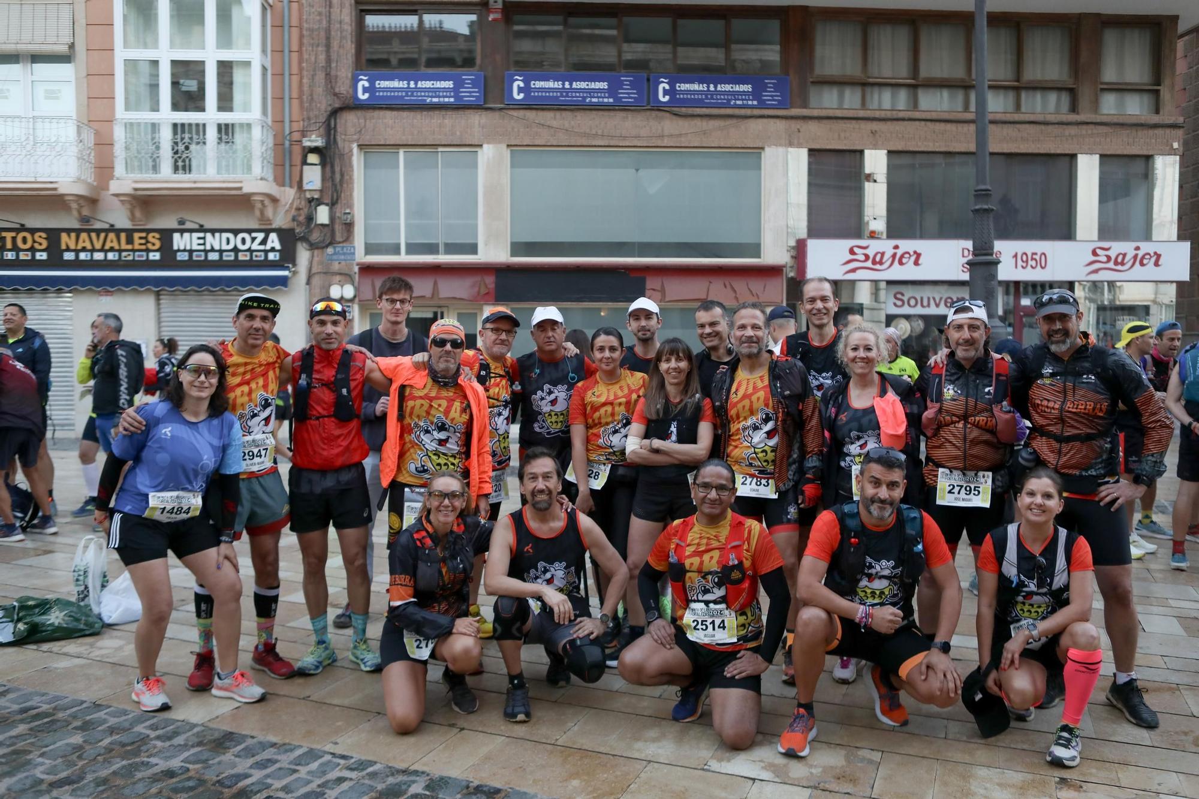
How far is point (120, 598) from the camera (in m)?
5.793
